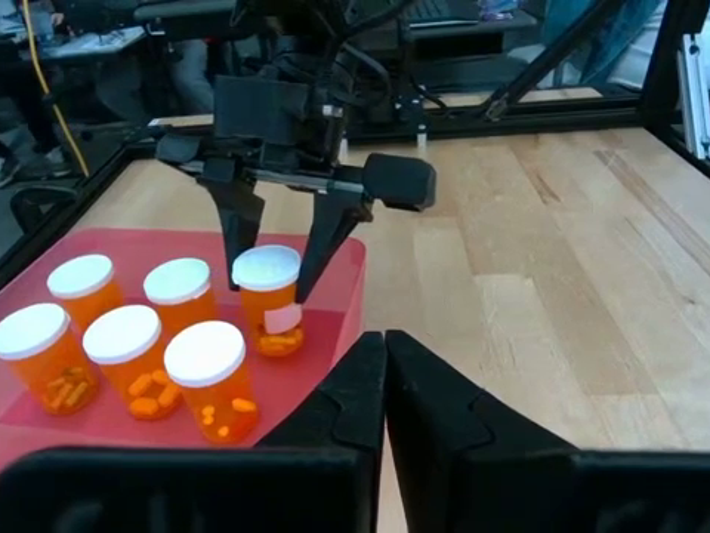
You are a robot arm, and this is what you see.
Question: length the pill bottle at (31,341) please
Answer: ~7.7 cm.

